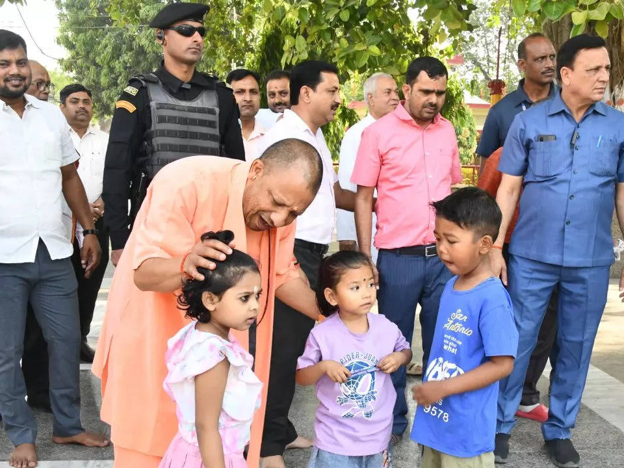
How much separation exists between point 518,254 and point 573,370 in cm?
66

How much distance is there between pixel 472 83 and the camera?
10.4 meters

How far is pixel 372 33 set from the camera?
20.8 feet

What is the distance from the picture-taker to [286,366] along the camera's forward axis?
4.22m

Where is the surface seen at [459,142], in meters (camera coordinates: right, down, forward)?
(6.52, -4.07, 35.40)

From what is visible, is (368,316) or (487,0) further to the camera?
(487,0)

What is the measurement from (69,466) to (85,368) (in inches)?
76.5

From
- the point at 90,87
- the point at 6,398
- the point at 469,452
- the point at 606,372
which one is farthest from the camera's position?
the point at 90,87

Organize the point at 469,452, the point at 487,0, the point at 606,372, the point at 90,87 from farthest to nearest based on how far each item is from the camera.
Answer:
the point at 90,87 > the point at 487,0 > the point at 606,372 > the point at 469,452

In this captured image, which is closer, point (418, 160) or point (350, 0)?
point (418, 160)

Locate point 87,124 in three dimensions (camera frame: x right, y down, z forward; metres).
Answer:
(-1.78, -0.87, 6.41)

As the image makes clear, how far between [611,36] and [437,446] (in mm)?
8697

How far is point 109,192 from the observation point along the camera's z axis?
4147 millimetres

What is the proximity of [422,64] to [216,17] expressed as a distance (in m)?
7.37

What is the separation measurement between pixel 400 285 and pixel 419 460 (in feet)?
3.10

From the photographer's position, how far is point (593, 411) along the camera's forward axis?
16.5 feet

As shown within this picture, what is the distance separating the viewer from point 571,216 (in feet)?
13.3

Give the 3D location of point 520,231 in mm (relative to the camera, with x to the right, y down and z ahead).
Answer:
(1100, -15, 4198)

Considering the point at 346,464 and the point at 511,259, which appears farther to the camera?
the point at 511,259

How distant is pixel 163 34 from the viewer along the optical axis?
4481 millimetres

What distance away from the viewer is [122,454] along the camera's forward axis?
280 centimetres

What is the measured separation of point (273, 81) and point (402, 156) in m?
2.60

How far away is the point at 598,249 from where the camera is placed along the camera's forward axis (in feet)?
13.4
